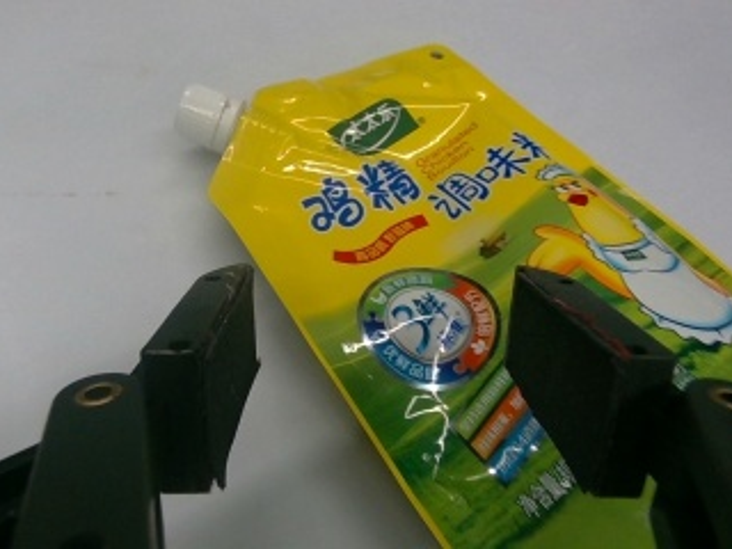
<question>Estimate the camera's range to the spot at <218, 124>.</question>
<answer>17.5 centimetres</answer>
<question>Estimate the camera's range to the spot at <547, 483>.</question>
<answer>11.9 centimetres</answer>
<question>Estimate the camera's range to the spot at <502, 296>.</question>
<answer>15.1 centimetres</answer>
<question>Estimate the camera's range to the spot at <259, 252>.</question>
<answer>15.5 centimetres</answer>
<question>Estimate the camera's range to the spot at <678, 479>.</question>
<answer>6.5 centimetres</answer>
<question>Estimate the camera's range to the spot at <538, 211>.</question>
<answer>16.8 centimetres</answer>
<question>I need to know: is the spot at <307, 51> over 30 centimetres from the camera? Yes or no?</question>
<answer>no</answer>
